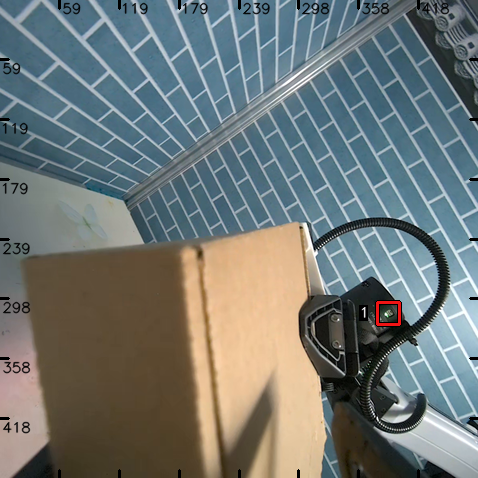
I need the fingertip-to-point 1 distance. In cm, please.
27.9 cm

